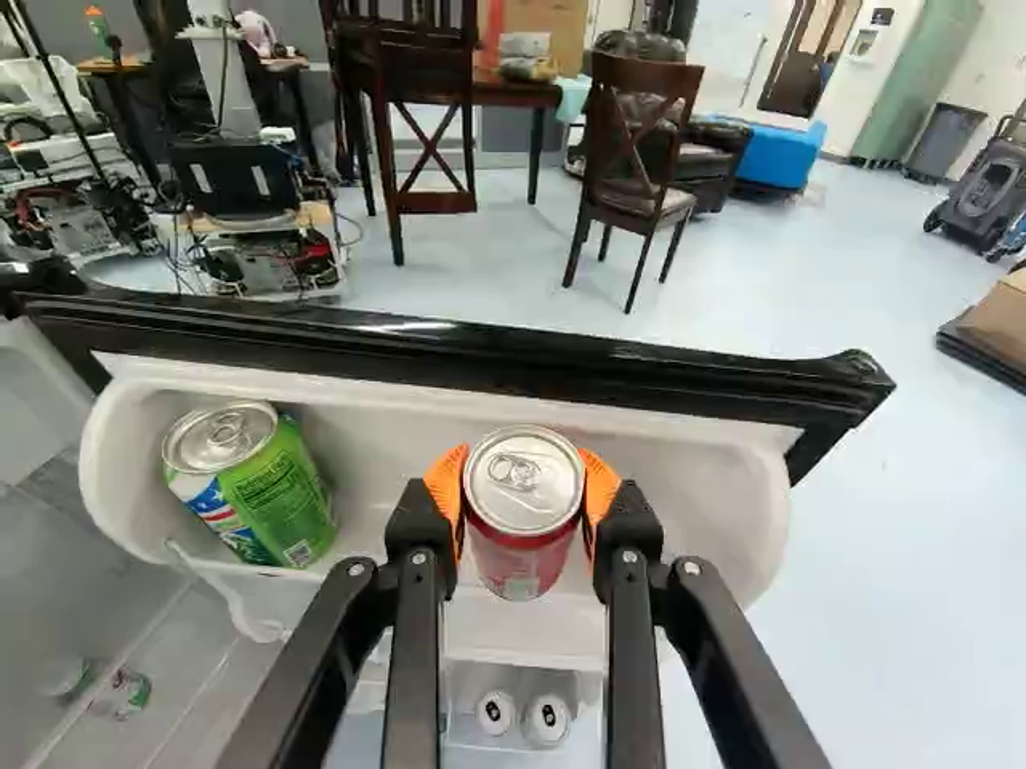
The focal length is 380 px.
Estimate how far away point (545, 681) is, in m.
0.577
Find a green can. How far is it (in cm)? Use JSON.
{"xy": [241, 468], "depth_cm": 19.7}
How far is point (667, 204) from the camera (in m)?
1.615
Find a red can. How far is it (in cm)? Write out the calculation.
Position in the image: (525, 471)
Edge pixels: (470, 513), (577, 513)
Size in pixels = 577 - 470 = 107 px
Physical size ≈ 4.0 cm
Distance from the camera = focal length × physical size / size in pixels = 380 × 4.0 / 107 = 14.2 cm
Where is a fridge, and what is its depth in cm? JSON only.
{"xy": [717, 407], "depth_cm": 21.8}
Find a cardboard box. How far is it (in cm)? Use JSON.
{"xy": [557, 20], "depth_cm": 174.6}
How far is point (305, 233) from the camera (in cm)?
140.5
